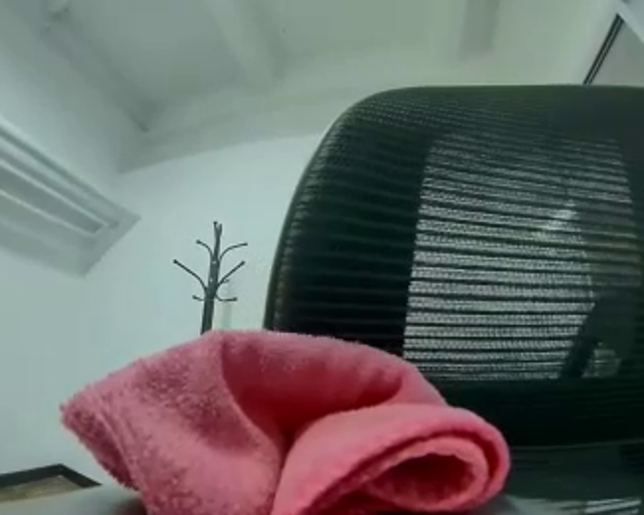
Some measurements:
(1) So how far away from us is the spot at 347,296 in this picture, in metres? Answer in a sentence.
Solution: In camera coordinates, the spot at 347,296 has a depth of 0.092 m.
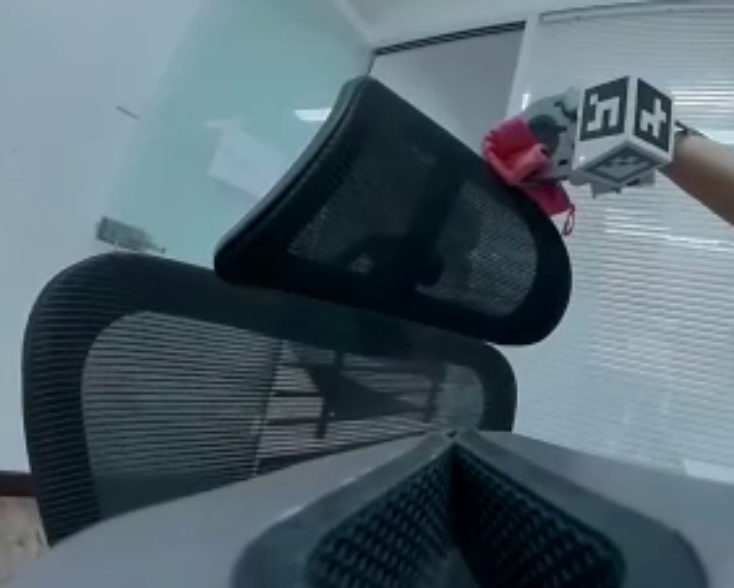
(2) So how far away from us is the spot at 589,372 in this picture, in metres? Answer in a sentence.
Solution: In camera coordinates, the spot at 589,372 has a depth of 1.048 m.
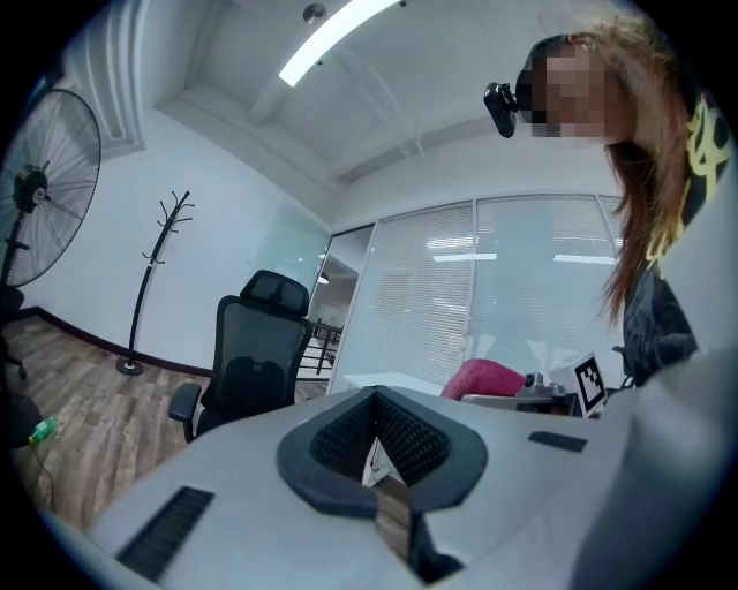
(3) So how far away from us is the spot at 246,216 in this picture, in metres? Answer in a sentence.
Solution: In camera coordinates, the spot at 246,216 has a depth of 1.693 m.
